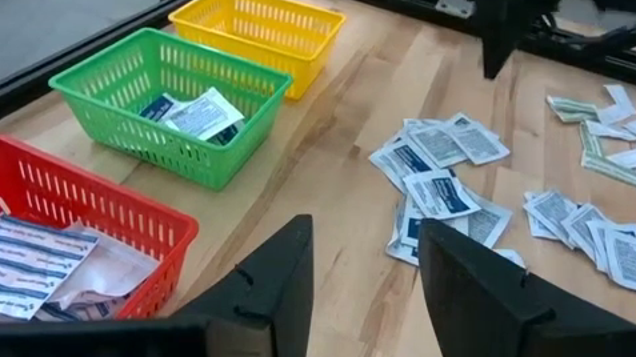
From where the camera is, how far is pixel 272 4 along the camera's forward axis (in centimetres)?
48.2

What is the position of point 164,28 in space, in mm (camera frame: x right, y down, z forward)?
(-177, -174, 497)

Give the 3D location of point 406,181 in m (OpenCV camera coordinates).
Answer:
(0.074, 0.003, 0.360)

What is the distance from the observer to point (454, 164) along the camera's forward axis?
1.293ft

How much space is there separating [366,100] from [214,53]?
0.538ft

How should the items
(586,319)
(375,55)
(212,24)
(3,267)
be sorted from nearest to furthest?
(586,319) < (3,267) < (212,24) < (375,55)

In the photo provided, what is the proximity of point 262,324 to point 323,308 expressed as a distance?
0.228 m

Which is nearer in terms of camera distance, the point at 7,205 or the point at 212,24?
the point at 7,205

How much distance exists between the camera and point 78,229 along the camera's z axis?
27.1cm

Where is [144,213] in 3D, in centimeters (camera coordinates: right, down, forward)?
(-10.0, 2.0, 25.5)

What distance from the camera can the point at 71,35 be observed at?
2.115 meters

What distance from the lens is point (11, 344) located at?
0.037 meters

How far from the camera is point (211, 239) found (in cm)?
30.6

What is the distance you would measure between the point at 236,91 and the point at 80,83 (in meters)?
0.123

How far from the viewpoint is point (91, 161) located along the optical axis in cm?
34.3

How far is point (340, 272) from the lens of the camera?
0.299 meters

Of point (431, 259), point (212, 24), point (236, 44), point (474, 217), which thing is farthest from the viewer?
point (212, 24)

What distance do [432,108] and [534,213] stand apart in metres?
0.158

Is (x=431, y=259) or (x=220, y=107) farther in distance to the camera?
(x=220, y=107)

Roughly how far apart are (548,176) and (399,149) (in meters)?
0.146

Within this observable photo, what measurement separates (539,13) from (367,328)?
0.893ft

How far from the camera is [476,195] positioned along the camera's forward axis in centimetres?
36.8

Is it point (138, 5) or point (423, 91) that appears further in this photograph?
point (138, 5)
